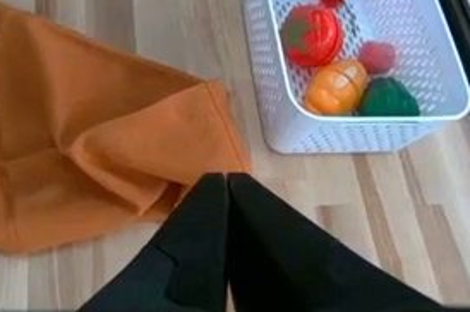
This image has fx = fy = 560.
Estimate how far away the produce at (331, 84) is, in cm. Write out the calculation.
Actual span ~ 4.5 cm
Edge pixels: (312, 78), (362, 95)
Span in the image = sqrt((362 - 312)**2 + (95 - 78)**2) = 53 px
Distance from the camera = focal length * actual span / span in the image = 560 * 4.5 / 53 = 47.5 cm
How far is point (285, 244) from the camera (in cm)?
7.5
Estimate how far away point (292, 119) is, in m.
0.413
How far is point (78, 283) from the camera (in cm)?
38.9
